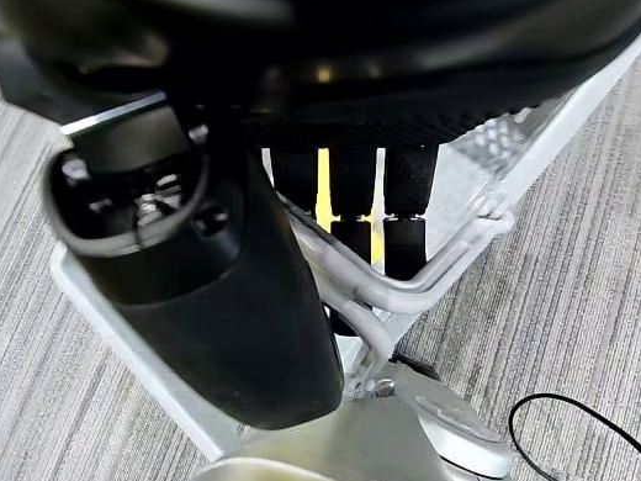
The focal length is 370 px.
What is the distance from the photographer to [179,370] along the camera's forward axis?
68 millimetres

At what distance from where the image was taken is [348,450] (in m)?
0.159

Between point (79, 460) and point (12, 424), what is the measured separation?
17.3 centimetres

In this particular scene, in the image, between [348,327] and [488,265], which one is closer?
[348,327]

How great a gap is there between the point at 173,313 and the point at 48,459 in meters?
0.878

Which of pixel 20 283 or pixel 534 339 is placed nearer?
pixel 534 339

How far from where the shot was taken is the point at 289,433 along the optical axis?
0.513 ft

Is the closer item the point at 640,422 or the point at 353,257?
the point at 353,257

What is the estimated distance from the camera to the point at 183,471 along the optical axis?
615 mm

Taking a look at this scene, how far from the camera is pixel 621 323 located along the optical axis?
0.536 meters

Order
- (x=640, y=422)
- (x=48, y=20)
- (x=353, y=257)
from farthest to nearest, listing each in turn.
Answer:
1. (x=640, y=422)
2. (x=353, y=257)
3. (x=48, y=20)

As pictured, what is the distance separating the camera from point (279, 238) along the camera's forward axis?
0.061 meters

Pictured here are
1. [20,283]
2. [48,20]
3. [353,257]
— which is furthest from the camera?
[20,283]

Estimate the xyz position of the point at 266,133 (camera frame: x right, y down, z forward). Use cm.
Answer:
(-1.0, -1.9, 6.8)

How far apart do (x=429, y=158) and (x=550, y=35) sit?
0.187 feet

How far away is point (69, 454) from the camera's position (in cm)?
66.7

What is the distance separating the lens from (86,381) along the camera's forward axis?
70.1cm

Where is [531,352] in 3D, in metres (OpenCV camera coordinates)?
(0.322, 0.170, 0.549)

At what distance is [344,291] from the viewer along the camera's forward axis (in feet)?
0.335

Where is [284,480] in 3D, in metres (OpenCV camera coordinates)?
(-0.013, 0.083, 0.124)

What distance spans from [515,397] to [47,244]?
0.945 metres

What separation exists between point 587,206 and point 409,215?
61.3 centimetres

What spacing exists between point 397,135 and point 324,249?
0.130ft
